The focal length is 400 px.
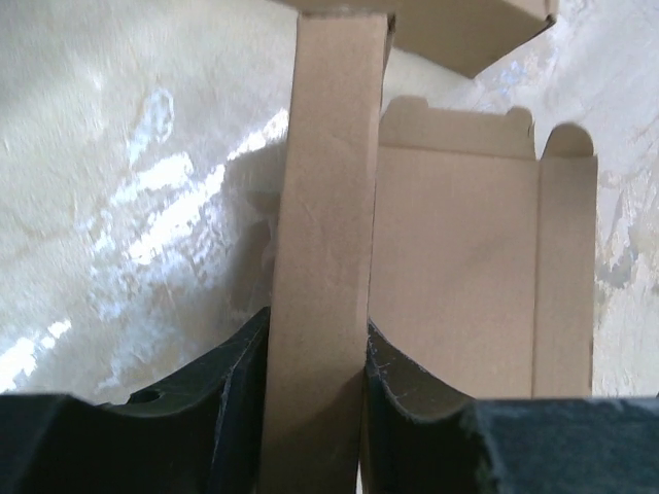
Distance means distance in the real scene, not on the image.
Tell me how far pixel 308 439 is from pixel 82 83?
15.0 centimetres

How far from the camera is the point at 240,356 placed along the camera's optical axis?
9.6 cm

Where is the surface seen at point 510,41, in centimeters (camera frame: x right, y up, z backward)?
(8.3, 10.0, -19.0)

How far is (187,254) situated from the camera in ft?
0.53

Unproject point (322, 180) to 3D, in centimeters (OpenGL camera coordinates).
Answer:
(-0.3, 1.7, -9.8)

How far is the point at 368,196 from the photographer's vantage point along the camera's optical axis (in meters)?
0.10

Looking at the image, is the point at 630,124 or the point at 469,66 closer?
the point at 469,66

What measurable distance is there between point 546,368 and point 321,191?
141 millimetres

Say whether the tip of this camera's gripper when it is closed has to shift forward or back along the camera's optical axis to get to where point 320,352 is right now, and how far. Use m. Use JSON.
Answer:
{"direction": "back", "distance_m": 0.053}

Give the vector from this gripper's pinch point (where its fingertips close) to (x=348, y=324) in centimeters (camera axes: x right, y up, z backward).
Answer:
(1.1, 0.7, 5.3)

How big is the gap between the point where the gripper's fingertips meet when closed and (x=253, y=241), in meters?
0.04

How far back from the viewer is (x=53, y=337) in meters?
0.14

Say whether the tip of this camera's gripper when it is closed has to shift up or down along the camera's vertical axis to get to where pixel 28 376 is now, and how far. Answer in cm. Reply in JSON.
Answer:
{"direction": "down", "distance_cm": 1.9}

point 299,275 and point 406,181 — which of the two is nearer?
point 299,275

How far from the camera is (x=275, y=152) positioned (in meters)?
0.18

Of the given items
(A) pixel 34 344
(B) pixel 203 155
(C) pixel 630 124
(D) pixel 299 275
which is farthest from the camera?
(C) pixel 630 124

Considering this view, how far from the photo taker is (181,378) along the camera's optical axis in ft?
0.27

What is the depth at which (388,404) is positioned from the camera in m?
0.07

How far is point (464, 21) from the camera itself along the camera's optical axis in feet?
0.59

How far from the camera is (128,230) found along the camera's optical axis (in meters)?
0.15

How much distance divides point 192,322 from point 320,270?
0.09 m

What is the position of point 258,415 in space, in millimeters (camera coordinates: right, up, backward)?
(-19, -42, -101)

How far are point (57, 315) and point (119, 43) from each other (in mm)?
106

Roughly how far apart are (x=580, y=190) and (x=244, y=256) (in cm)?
15.2

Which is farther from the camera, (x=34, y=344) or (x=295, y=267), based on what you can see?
(x=34, y=344)

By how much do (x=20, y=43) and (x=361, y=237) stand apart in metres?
0.15

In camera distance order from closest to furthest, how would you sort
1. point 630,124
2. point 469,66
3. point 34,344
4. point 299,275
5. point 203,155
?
point 299,275 → point 34,344 → point 203,155 → point 469,66 → point 630,124
